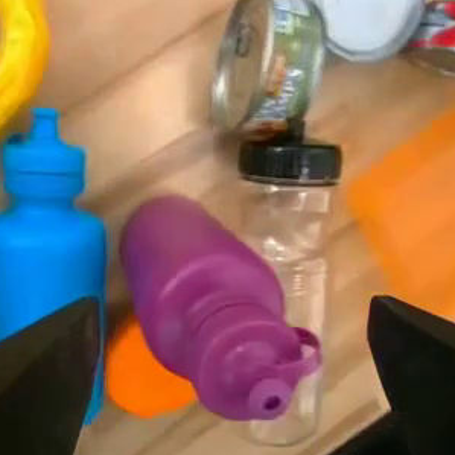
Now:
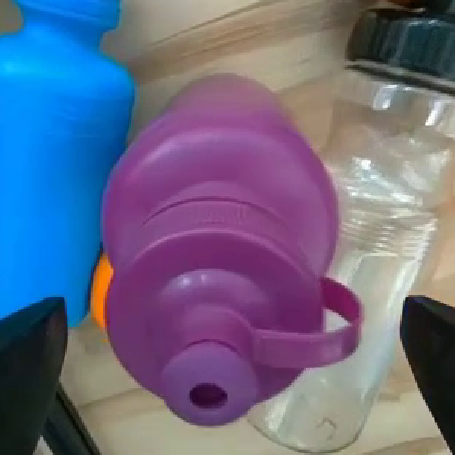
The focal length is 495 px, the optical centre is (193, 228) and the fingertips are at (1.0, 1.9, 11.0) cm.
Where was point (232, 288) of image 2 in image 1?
[257, 350]
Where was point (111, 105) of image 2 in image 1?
[92, 244]
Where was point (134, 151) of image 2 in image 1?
[151, 288]
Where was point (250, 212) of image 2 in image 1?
[249, 307]
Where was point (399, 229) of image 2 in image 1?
[305, 275]
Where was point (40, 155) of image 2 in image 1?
[53, 295]
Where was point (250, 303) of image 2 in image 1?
[267, 354]
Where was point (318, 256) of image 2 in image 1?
[277, 313]
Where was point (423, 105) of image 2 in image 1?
[298, 197]
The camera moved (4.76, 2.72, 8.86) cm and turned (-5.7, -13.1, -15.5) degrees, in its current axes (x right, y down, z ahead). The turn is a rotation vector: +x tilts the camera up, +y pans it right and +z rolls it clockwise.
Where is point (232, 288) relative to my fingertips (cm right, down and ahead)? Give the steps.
In image 1: (257, 350)
Lens distortion: small
Without the rotation = (257, 350) rotated by (5.7, 13.1, 15.5) degrees = (343, 332)
Disparity in x = 343 − 232 = 111 px
Pixels from centre = 343 − 193 = 150 px
Depth = (focal length × move right − pixels from centre × move ahead) ÷ disparity = (495 × 4.76 − 150 × 8.86) ÷ 111 = (2356.2 − 1329) ÷ 111 = 1027.2 ÷ 111 = 9.3 cm
Right of the camera = (x − centre x) × depth ÷ focal length = (232 − 193) × 9.3 ÷ 495 = 0.7 cm
Down from the camera = (y − centre y) × depth ÷ focal length = (288 − 228) × 9.3 ÷ 495 = 1.1 cm
From the fingertips = (right, down, depth) − fingertips = (0.7, 1.1, 9.3) − (1.0, 1.9, 11.0) = (-0.3, -0.8, -1.7) cm
Between the fingers? maybe
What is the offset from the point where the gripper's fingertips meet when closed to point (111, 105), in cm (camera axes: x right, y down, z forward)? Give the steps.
In image 1: (92, 244)
Lens distortion: small
Without the rotation = (92, 244) rotated by (5.7, 13.1, 15.5) degrees = (211, 183)
Disparity in x = 211 − 111 = 100 px
Pixels from centre = 211 − 193 = 18 px
Depth = (focal length × move right − pixels from centre × move ahead) ÷ disparity = (495 × 4.76 − 18 × 8.86) ÷ 100 = (2356.2 − 159.48) ÷ 100 = 2196.72 ÷ 100 = 22.0 cm
Right of the camera = (x − centre x) × depth ÷ focal length = (111 − 193) × 22.0 ÷ 495 = -3.6 cm
Down from the camera = (y − centre y) × depth ÷ focal length = (105 − 228) × 22.0 ÷ 495 = -5.5 cm
From the fingertips = (right, down, depth) − fingertips = (-3.6, -5.5, 22.0) − (1.0, 1.9, 11.0) = (-4.6, -7.4, 11.0) cm
Between the fingers? no
